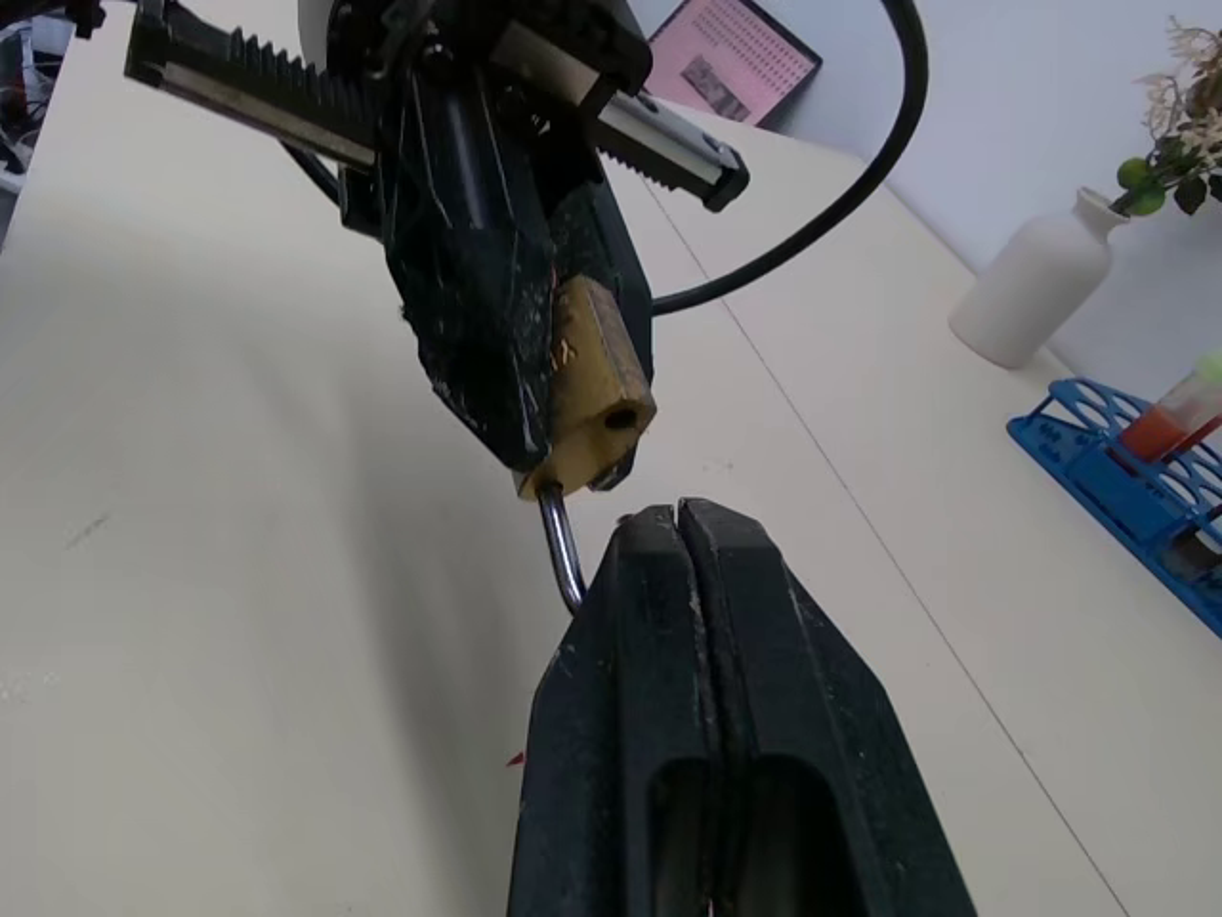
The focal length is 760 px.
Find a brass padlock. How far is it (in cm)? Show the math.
Pixel: (604, 409)
Edges: (553, 388), (655, 410)
Size in the image = sqrt((655 - 553)**2 + (410 - 388)**2) = 104 px
Real size ~ 1.4 cm
Distance = focal length * real size / size in the image = 760 * 1.4 / 104 = 10.2 cm
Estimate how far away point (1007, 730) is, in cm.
33.2
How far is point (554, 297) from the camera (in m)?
0.108
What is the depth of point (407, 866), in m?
0.204
